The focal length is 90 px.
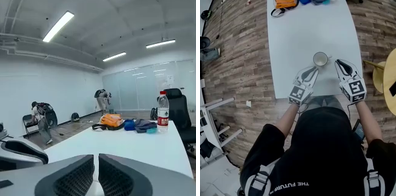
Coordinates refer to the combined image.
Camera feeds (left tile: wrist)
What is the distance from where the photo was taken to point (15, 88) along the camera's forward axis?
101.55 inches

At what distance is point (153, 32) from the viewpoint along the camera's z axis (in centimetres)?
333.1

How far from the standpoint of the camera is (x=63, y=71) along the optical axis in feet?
13.714

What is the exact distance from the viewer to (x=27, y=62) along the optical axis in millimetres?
2976

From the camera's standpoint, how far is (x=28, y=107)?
286.8 cm

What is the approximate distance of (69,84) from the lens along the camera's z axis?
4400 millimetres

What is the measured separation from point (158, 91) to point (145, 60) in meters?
1.741

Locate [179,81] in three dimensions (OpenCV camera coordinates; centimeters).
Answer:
(384.5, -88.3, 363.1)

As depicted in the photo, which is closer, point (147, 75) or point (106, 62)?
point (147, 75)

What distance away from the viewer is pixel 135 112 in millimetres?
4537

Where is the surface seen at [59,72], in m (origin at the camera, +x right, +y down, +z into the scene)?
(-1.745, -1.174, 4.031)

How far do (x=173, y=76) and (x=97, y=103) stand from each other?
4.426 meters

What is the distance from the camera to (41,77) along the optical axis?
3.377 meters

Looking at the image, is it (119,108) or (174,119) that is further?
(119,108)

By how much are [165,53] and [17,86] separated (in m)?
6.537

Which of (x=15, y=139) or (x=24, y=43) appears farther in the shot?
(x=24, y=43)

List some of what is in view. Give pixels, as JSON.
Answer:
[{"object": "office chair", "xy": [184, 116]}, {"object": "water bottle", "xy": [162, 108]}]

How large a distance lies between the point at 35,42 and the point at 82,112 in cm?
376.8
